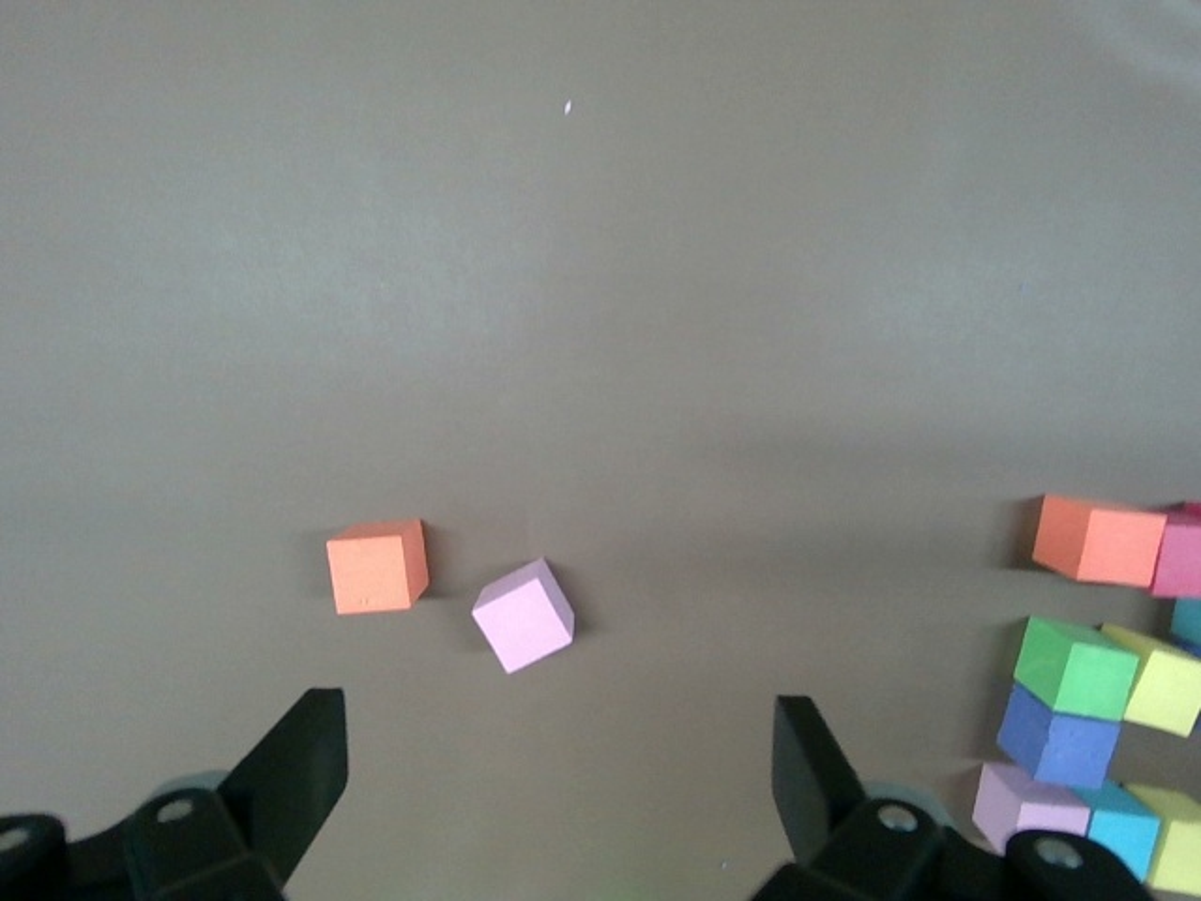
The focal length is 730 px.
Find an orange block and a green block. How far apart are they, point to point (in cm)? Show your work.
Orange block: pixel (378, 558), depth ≈ 57.4 cm
Green block: pixel (1078, 671), depth ≈ 59.6 cm
Difference in the image plane ≈ 57.9 cm
Depth difference = 59.6 - 57.4 = 2.2 cm
Total distance = √(difference in the image plane² + depth difference²) = √(57.9² + 2.2²) = 57.9 cm
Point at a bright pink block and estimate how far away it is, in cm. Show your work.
Position in the image: (1173, 564)
Edge pixels: (1175, 513), (1175, 595)
Span in pixels = 595 - 513 = 82 px
True span ≈ 6.8 cm
Distance from the camera = focal length · true span / span in pixels = 730 · 6.8 / 82 = 60.5 cm
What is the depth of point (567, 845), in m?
0.68
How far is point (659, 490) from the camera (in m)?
0.63
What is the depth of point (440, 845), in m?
0.68
